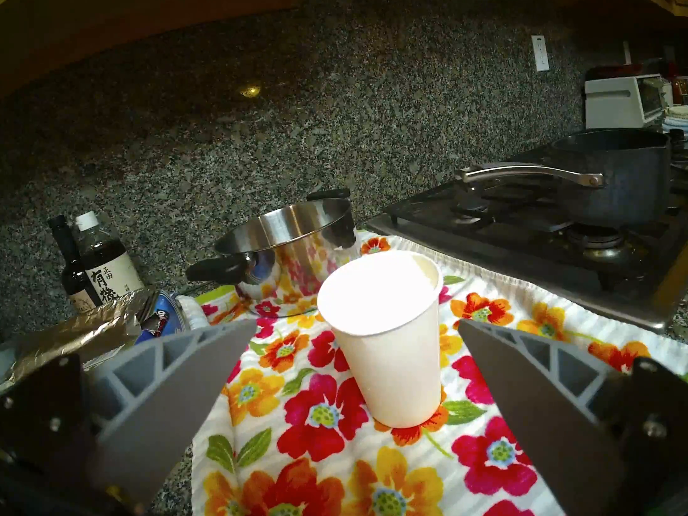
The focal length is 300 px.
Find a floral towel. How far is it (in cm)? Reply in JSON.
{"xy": [328, 450], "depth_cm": 20.6}
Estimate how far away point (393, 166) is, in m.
0.710
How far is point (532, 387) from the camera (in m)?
0.073
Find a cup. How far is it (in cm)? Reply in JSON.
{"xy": [385, 338], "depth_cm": 16.6}
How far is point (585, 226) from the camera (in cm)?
36.7
